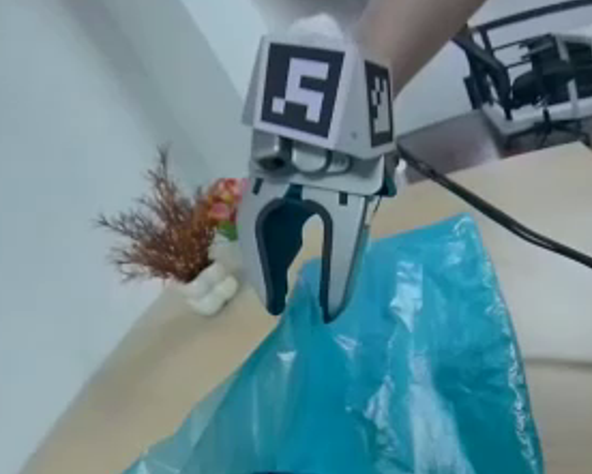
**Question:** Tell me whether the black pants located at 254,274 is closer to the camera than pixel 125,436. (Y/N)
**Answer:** I'd need a view that shows the black pants, and this one doesn't.

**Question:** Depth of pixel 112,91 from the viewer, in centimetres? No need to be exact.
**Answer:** About 92 cm.

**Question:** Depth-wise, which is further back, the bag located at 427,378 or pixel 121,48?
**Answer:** Pixel 121,48.

